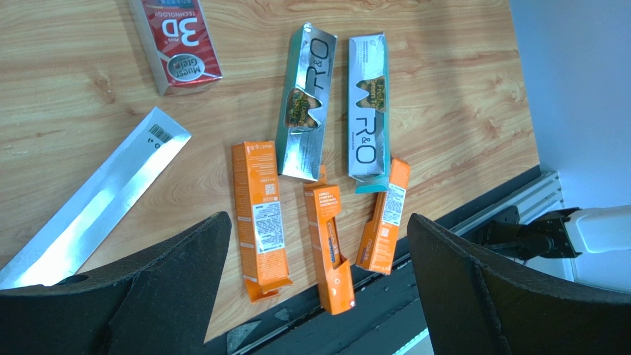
Input: Tell me the sideways offset of the red box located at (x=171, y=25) relative to the end effector. (in meters) Use a full sentence.
Output: For the fingers to line up with the red box, the hand should shift 0.144 m to the left.
Input: What's the approach-axis offset to the red box from the fingertips in meters? Use a full sentence.
Output: Along the tool axis, the red box sits beyond the tool tip by 0.229 m.
